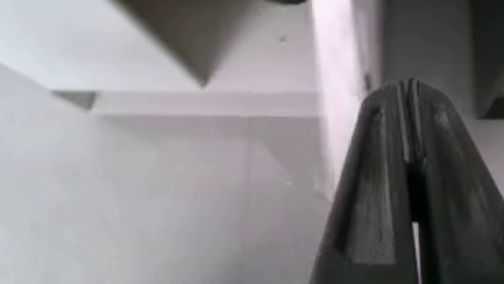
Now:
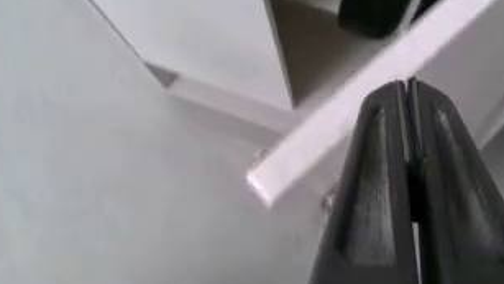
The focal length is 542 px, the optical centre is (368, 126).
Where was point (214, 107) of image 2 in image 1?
[140, 114]
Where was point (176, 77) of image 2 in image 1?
[95, 96]
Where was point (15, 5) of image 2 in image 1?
out of view
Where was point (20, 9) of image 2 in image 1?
out of view
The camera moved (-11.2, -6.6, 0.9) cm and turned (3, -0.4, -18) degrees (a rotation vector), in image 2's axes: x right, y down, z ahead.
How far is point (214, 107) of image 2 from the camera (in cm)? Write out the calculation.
In image 1: (140, 114)
Lens distortion: small
With the camera's turn undone = (140, 114) rotated by (-3, 0.4, 18) degrees = (155, 73)
Parallax in x = 155 − 214 = -59 px
Pixels from centre = 155 − 368 = -213 px
Depth = (focal length × move right − pixels from centre × move ahead) / parallax = (542 × (-11.2) − (-213) × 0.9) / (-59) = (-6070.4 − (-191.7)) / (-59) = -5878.7 / (-59) = 99.6 cm
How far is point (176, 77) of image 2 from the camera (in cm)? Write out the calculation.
In image 1: (95, 96)
Lens distortion: small
With the camera's turn undone = (95, 96) rotated by (-3, 0.4, 18) degrees = (119, 42)
Parallax in x = 119 − 176 = -57 px
Pixels from centre = 119 − 368 = -249 px
Depth = (focal length × move right − pixels from centre × move ahead) / parallax = (542 × (-11.2) − (-249) × 0.9) / (-57) = (-6070.4 − (-224.1)) / (-57) = -5846.3 / (-57) = 102.6 cm
